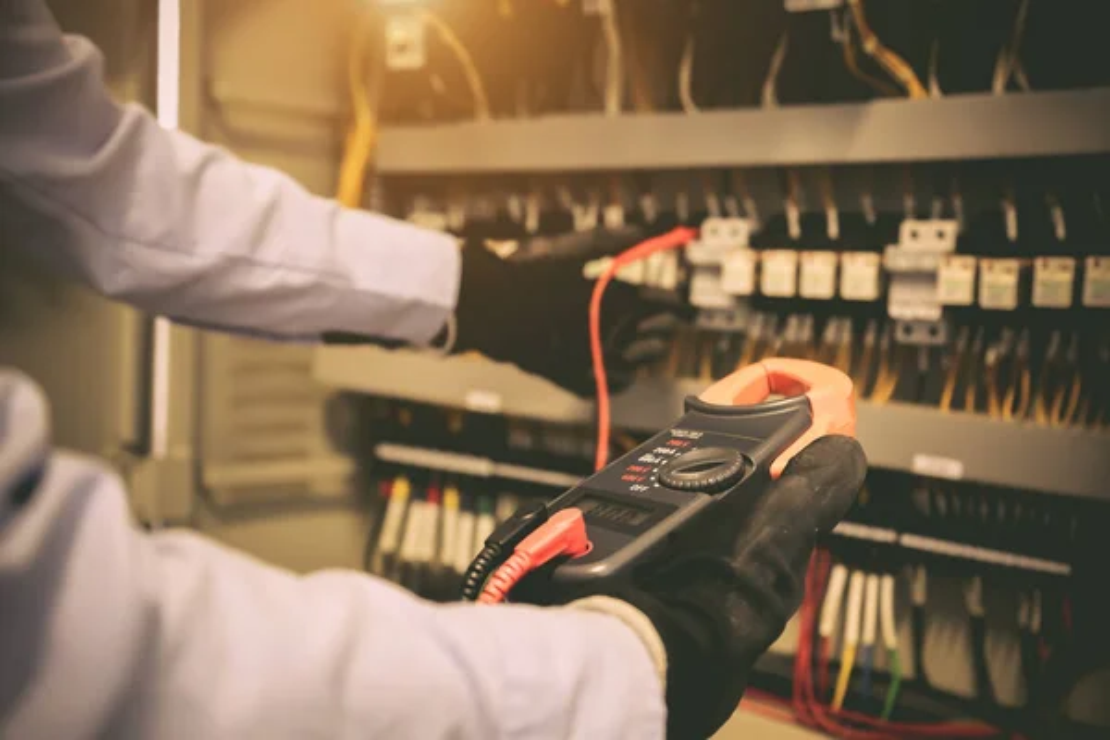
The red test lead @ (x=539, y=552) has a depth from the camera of 29.3 in.
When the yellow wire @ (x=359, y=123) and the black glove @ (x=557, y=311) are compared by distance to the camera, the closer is the black glove.
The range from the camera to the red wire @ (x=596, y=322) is 44.0 in.
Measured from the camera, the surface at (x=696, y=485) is 31.8 in away.
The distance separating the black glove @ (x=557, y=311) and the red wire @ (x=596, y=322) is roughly 2.1 in.
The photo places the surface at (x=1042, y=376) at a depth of 44.2 in.
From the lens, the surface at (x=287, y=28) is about 55.5 in away.
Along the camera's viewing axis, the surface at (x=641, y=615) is 28.2 in out.
